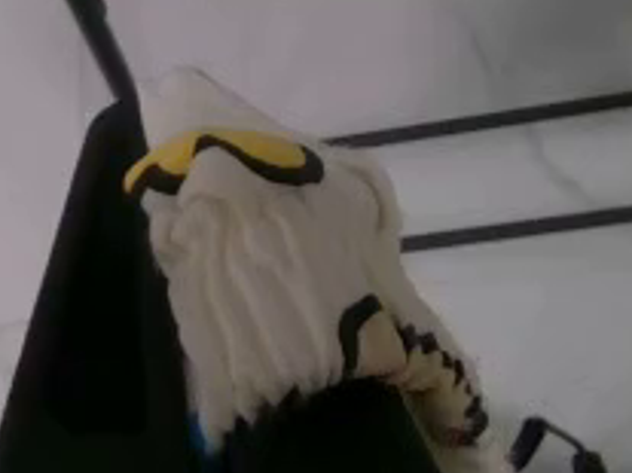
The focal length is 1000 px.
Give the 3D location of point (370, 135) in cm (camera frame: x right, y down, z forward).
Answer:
(5.9, -12.2, 123.5)

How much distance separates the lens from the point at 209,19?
1316mm

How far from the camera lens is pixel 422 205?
120.7cm

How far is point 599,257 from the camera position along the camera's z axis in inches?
46.71

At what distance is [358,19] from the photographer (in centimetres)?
130.5

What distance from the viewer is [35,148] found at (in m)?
1.250

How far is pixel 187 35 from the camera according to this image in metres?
1.308

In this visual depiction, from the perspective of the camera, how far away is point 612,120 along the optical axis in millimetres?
1247

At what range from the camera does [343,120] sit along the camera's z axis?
1.252m

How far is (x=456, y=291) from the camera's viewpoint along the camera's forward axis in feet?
3.849
